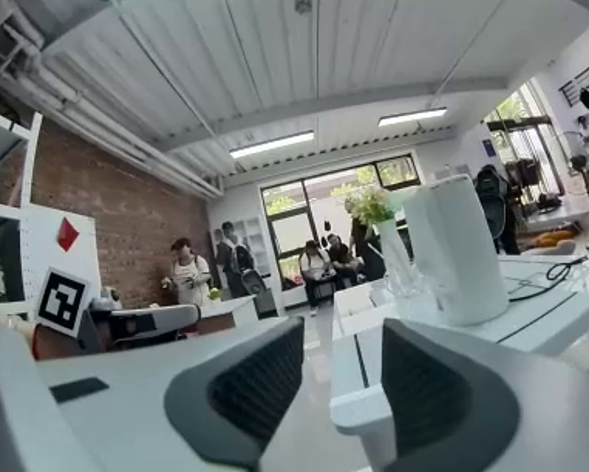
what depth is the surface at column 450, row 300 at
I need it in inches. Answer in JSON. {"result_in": 13.7}
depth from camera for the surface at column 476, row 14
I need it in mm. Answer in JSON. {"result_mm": 1315}
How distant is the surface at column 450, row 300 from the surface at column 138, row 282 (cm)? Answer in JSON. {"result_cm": 309.8}
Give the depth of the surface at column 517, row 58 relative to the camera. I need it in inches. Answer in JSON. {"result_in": 73.2}
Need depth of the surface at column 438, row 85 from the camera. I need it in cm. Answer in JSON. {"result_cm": 256.5}
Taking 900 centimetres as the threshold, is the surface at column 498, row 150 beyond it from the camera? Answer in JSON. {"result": false}
